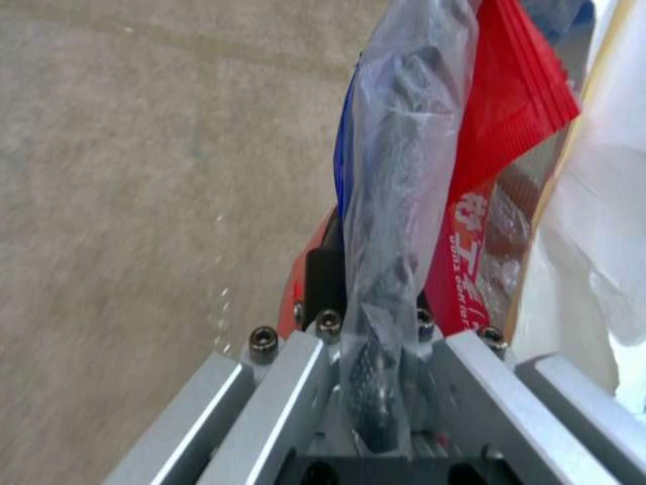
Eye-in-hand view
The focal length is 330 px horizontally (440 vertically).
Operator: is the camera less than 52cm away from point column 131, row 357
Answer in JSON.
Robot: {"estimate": true}
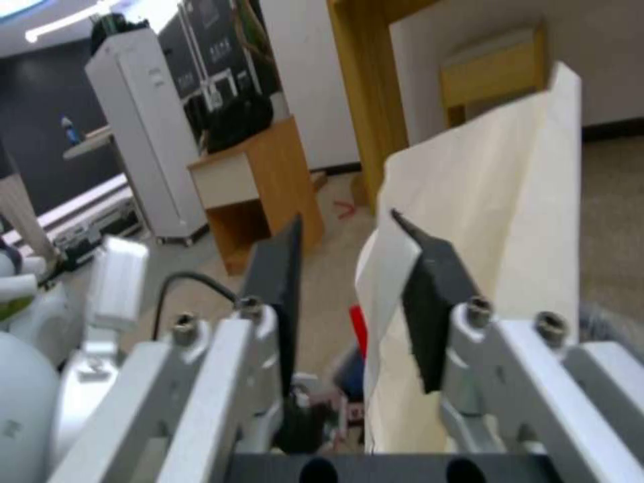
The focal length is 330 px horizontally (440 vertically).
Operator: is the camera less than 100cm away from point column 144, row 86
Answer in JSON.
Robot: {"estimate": false}
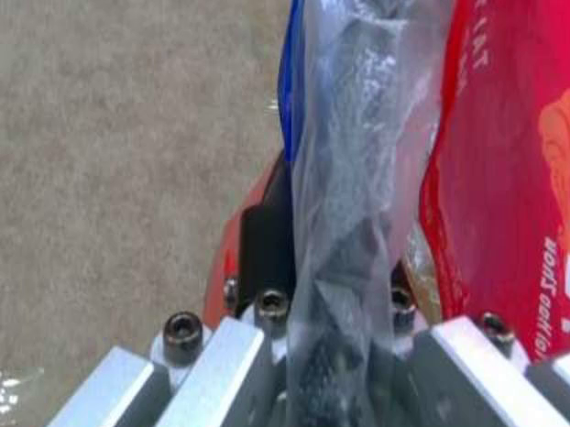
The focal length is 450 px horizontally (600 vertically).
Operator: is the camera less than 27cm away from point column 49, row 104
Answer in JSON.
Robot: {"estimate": false}
